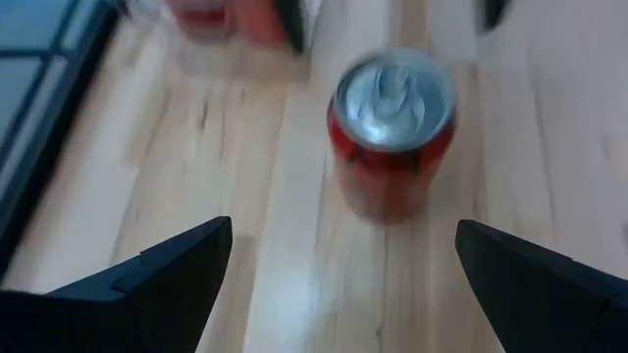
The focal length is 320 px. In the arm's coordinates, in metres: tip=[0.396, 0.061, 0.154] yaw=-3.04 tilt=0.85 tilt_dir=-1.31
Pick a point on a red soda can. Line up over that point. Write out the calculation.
Red soda can: pixel (391, 113)
Spot straight below the gripper: (367, 293)
Offset right in the image ~ 0.021 m
Offset up in the image ~ 0.061 m
Image right, in the arm's axes = (cos(yaw), sin(yaw)) = (cos(-3.04), sin(-3.04)) = (-0.995, -0.101)
Image up, in the arm's axes = (-sin(yaw), cos(yaw)) = (0.101, -0.995)
Move = offset right * image right + offset up * image up = 0.021 * (-0.995, -0.101) + 0.061 * (0.101, -0.995) = (-0.015, -0.063) m
Goal = tip + move = (0.396, 0.061) + (-0.015, -0.063) = (0.381, -0.002) m
Distance to move = sqrt((-0.015)**2 + (-0.063)**2) = 0.065 m
Lined up before the move (within 0.02 m)? 0.065 >= 0.02, so no
